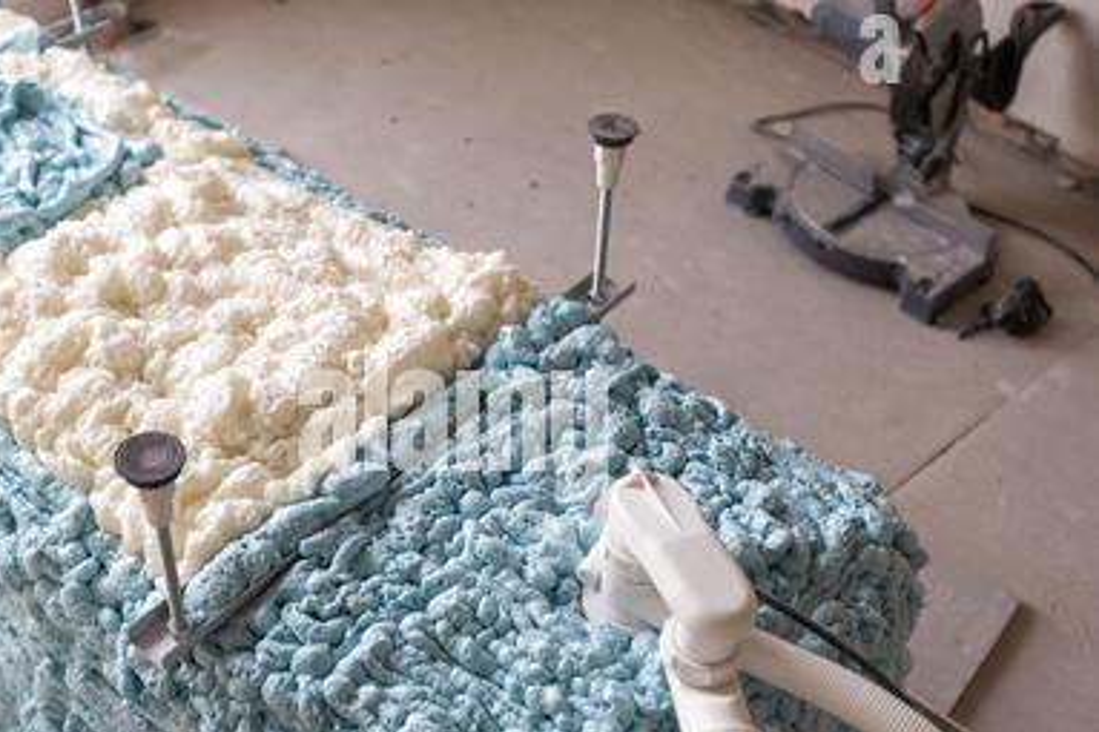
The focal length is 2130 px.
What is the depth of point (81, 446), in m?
1.317
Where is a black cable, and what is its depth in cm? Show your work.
Pixel: (833, 644)
Edges: (756, 587), (911, 698)
Apparent span = √((911 - 756)² + (698 - 587)²) = 191 px
True span ≈ 11.2 cm
Depth = focal length × true span / apparent span = 2130 × 11.2 / 191 = 124.9 cm
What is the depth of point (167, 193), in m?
1.503
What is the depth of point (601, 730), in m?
1.149
